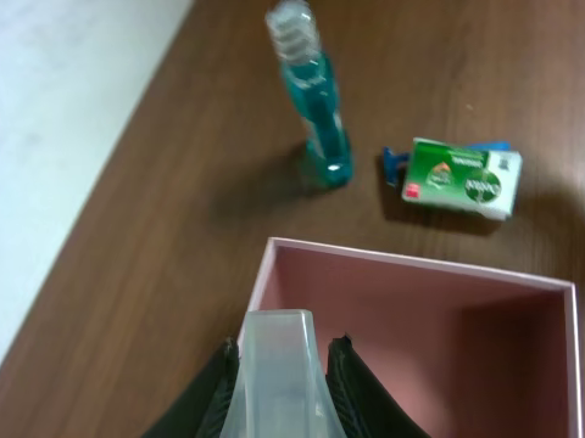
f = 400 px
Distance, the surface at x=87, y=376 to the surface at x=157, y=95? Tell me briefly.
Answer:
It's about 373 millimetres.
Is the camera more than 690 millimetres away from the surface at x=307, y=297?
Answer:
No
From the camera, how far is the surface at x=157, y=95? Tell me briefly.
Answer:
I'd say 555 millimetres.
